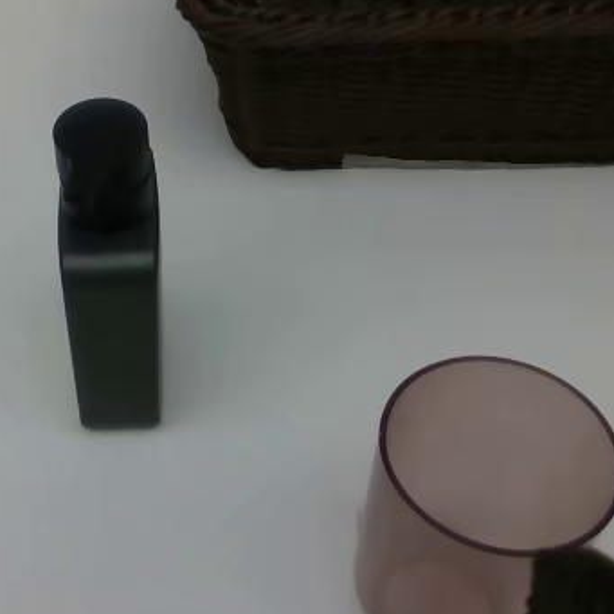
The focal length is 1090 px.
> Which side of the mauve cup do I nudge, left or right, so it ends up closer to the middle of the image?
Right.
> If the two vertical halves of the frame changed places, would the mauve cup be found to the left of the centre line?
Yes.
